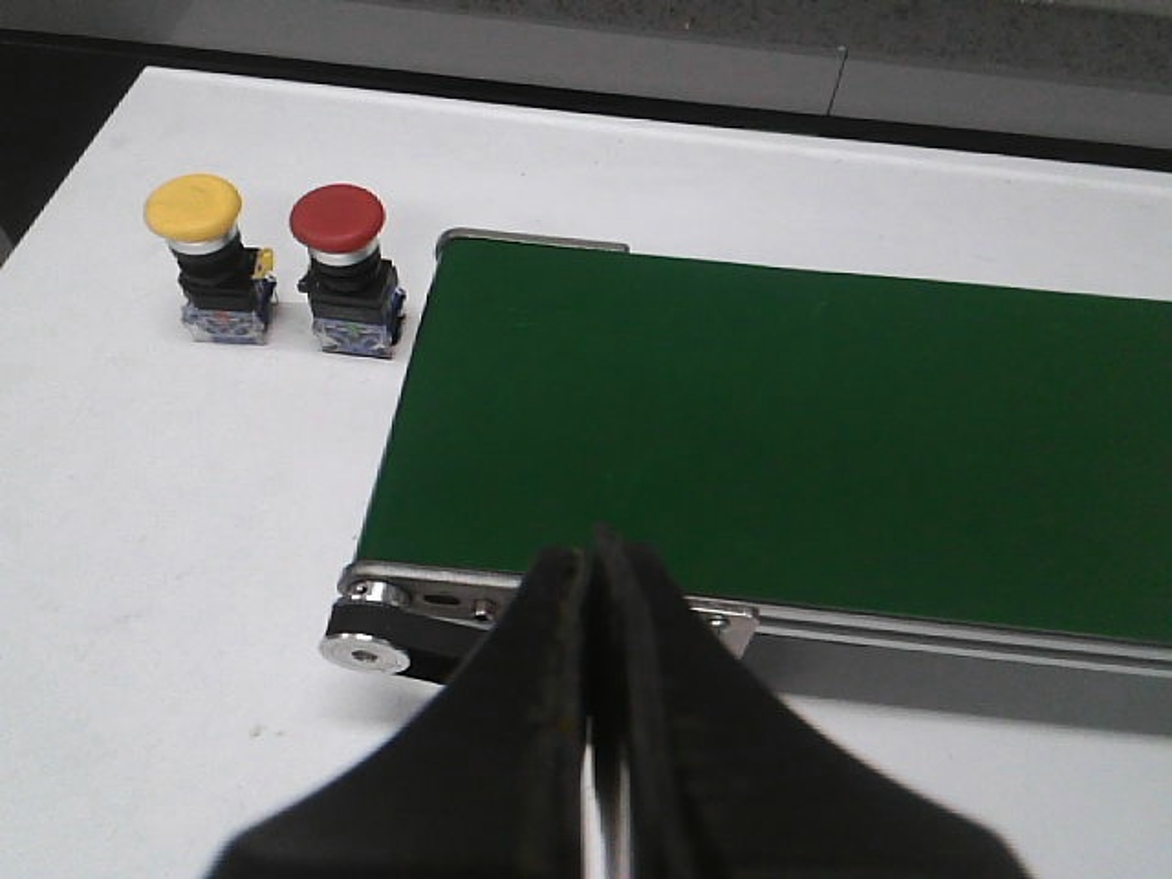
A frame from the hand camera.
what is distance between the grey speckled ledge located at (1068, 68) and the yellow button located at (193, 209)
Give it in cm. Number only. 44
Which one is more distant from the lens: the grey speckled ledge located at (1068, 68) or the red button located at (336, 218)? grey speckled ledge
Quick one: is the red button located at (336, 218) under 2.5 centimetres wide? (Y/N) N.
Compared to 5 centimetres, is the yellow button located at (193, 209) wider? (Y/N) N.
